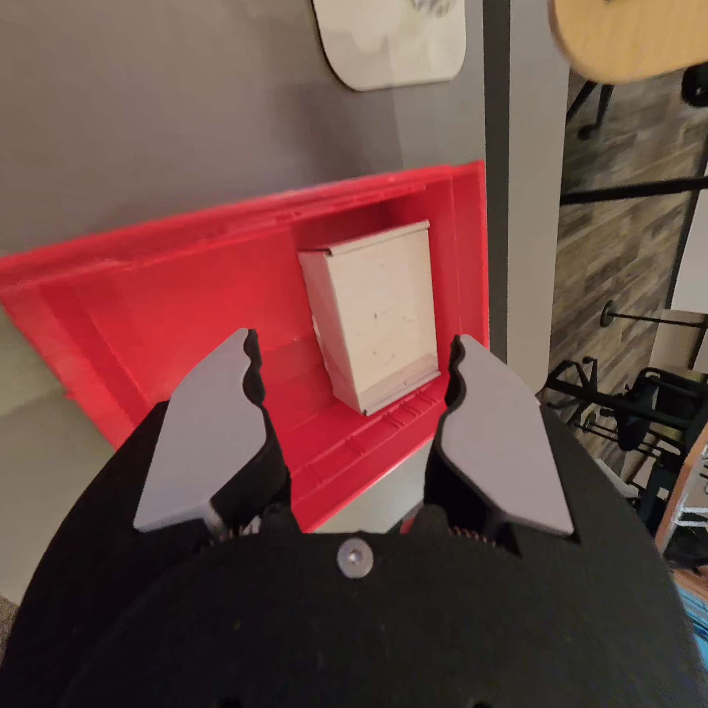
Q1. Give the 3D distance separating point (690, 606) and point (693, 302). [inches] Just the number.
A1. 123.3

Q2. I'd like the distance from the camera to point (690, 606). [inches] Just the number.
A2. 114.2

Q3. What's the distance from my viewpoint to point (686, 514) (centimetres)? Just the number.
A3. 177.8

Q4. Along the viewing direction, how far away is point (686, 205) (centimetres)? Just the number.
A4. 306.2

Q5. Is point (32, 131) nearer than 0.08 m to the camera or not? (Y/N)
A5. N

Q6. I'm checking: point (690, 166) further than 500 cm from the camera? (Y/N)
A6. N

